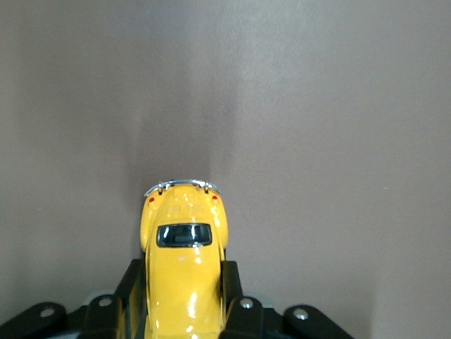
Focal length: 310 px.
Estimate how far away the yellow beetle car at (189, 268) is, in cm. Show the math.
Actual span ≈ 3.6 cm
Opposite edges: (146, 268), (220, 268)
Span in the image = 220 - 146 = 74 px
Distance from the camera = focal length * actual span / span in the image = 310 * 3.6 / 74 = 15.1 cm
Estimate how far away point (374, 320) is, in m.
0.227
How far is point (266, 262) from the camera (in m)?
0.217
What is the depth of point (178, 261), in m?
0.144
